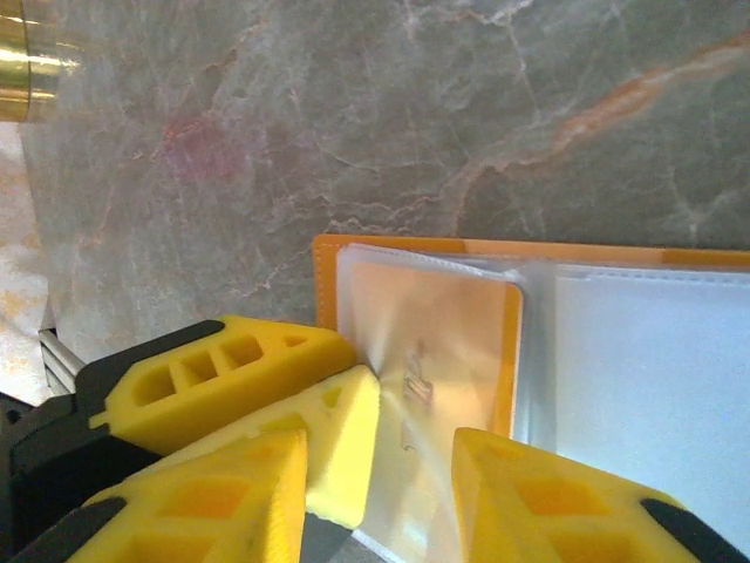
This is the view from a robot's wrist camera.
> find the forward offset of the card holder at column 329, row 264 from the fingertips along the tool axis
About 2.8in
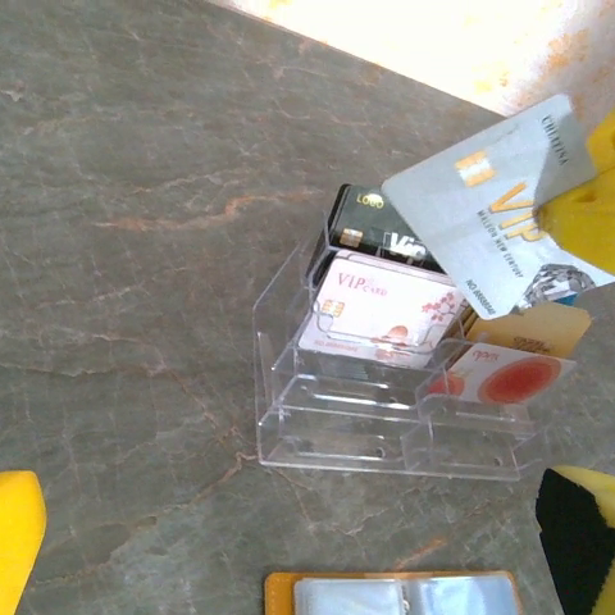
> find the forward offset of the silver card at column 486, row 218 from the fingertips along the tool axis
About 3.6in
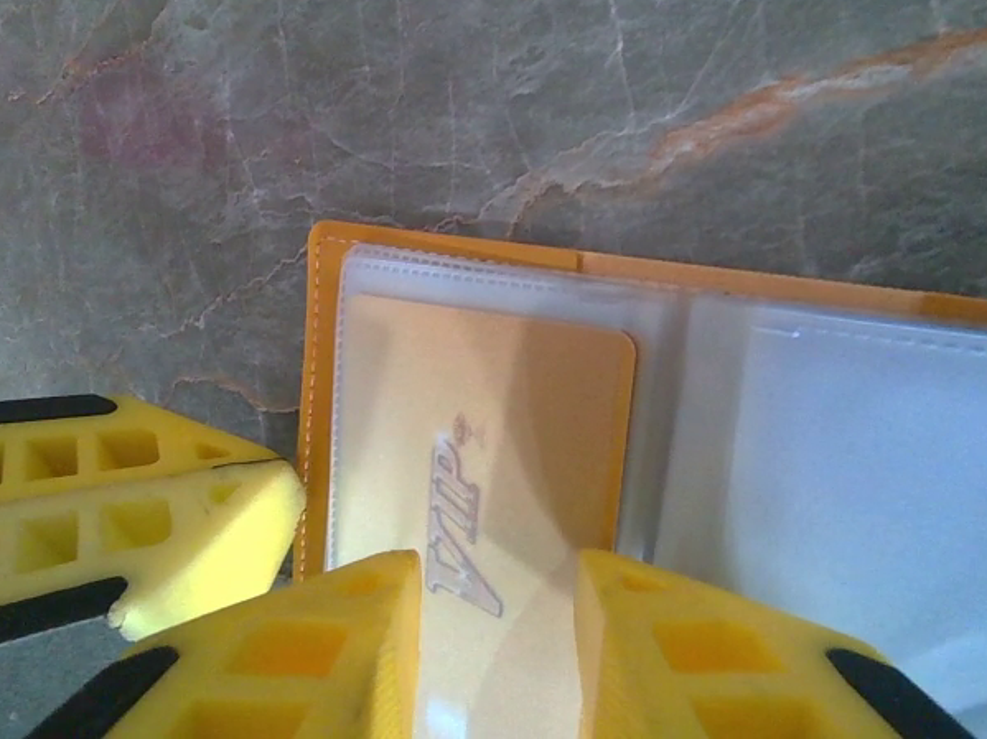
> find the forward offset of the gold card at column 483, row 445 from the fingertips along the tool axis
About 0.7in
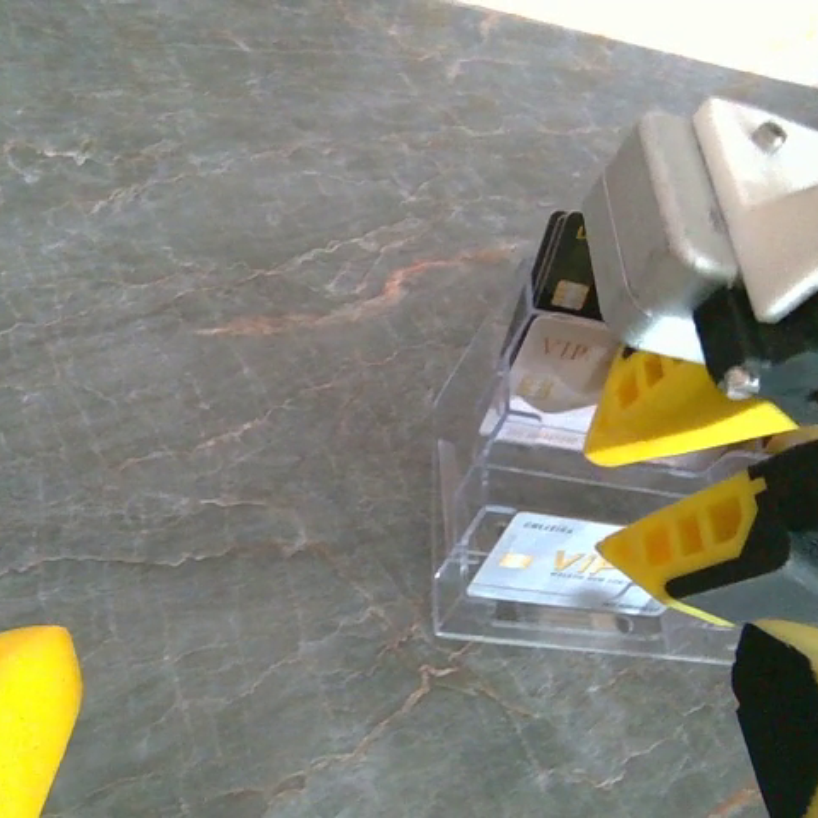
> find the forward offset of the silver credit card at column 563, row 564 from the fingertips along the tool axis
About 5.0in
